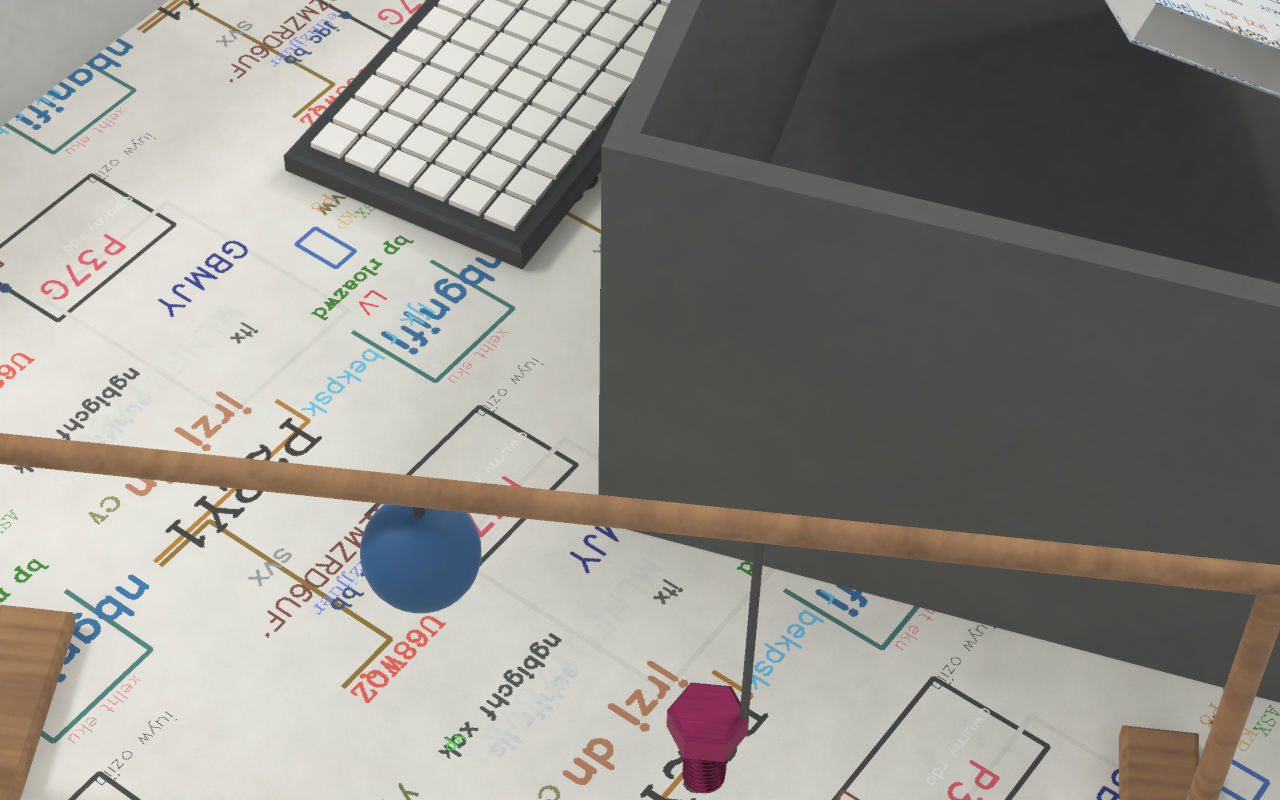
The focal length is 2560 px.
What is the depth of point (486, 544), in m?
1.074
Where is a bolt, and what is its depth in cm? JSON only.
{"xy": [706, 733], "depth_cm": 88.6}
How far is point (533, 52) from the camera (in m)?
1.247
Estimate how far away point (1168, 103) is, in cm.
125.2
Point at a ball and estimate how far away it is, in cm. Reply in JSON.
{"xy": [420, 557], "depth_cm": 82.0}
